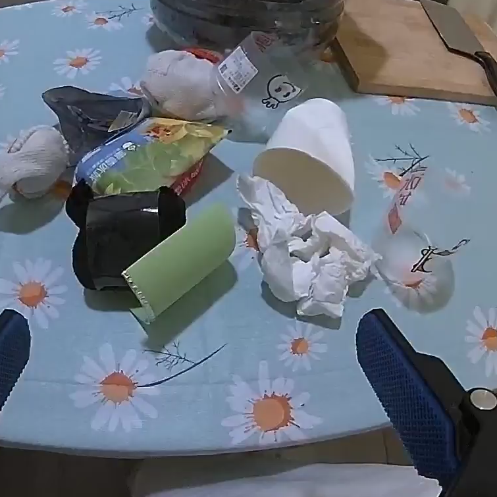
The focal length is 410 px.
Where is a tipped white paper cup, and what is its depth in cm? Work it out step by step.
Location: (314, 154)
Endpoints: (275, 129), (354, 182)
Size in pixels = sqrt((354 - 275)^2 + (182 - 129)^2) = 95 px
Real size: about 7.5 cm
Distance from the camera = focal length * real size / size in pixels = 410 * 7.5 / 95 = 32.4 cm
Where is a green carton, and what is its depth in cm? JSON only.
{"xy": [186, 266], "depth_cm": 24.9}
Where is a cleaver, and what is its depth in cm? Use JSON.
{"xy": [466, 49], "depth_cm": 46.3}
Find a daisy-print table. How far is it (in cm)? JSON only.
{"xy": [74, 365], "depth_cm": 25.9}
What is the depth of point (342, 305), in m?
0.271
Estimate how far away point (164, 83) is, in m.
0.361
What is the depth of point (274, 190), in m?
0.308
